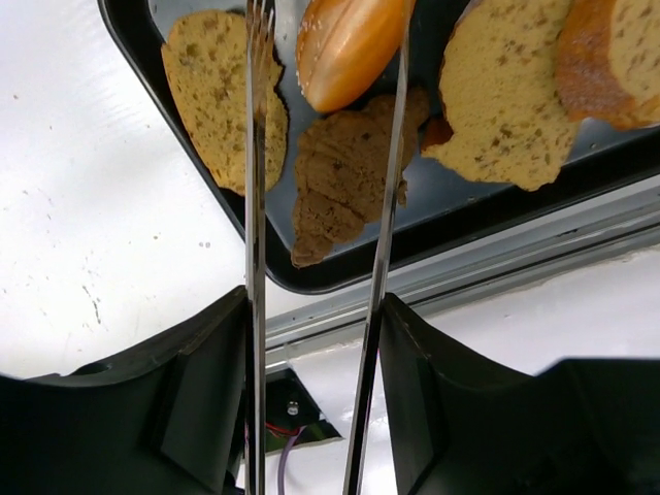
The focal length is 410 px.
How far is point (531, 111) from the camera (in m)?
0.23
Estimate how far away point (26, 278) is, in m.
0.33
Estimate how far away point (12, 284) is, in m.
0.34
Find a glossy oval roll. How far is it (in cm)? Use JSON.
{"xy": [349, 38], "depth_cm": 19.0}
